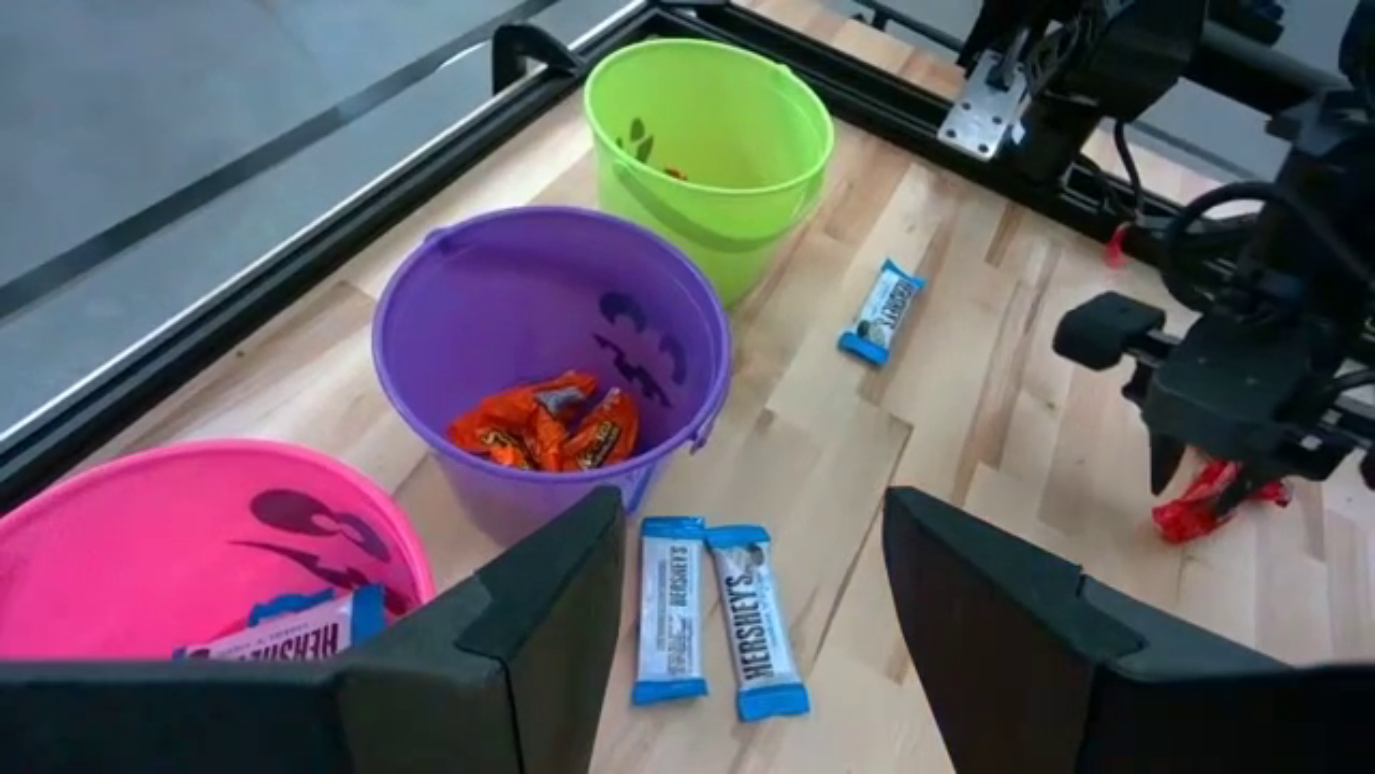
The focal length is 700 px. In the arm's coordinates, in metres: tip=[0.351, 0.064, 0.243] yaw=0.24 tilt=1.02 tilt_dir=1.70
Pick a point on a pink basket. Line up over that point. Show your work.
Pink basket: at (203, 527)
Going straight down, the gripper lands: below the picture
Gap right in the picture ≈ -0.166 m
Gap up in the picture ≈ 0.066 m
Picture right, in the arm's axes = (cos(yaw), sin(yaw)) = (cos(0.24), sin(0.24)) = (0.971, 0.238)
Picture up, in the arm's axes = (-sin(yaw), cos(yaw)) = (-0.238, 0.971)
Move = gap right × picture right + gap up × picture up = -0.166 × (0.971, 0.238) + 0.066 × (-0.238, 0.971) = (-0.177, 0.025) m
New position = tip + move = (0.351, 0.064) + (-0.177, 0.025) = (0.174, 0.089) m
Distance to move = √((-0.177)² + 0.025²) = 0.179 m
Lined up before the move (within 0.02 m)? 0.179 ≥ 0.02, so no
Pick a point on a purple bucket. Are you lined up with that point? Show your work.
Purple bucket: at (542, 291)
Going straight down, the gripper lands: below the picture
Gap right in the picture ≈ -0.059 m
Gap up in the picture ≈ 0.212 m
Picture right, in the arm's axes = (cos(yaw), sin(yaw)) = (cos(0.24), sin(0.24)) = (0.971, 0.238)
Picture up, in the arm's axes = (-sin(yaw), cos(yaw)) = (-0.238, 0.971)
Move = gap right × picture right + gap up × picture up = -0.059 × (0.971, 0.238) + 0.212 × (-0.238, 0.971) = (-0.108, 0.192) m
New position = tip + move = (0.351, 0.064) + (-0.108, 0.192) = (0.243, 0.256) m
Distance to move = √((-0.108)² + 0.192²) = 0.220 m
Lined up (within 0.02 m)? 0.220 ≥ 0.02, so no
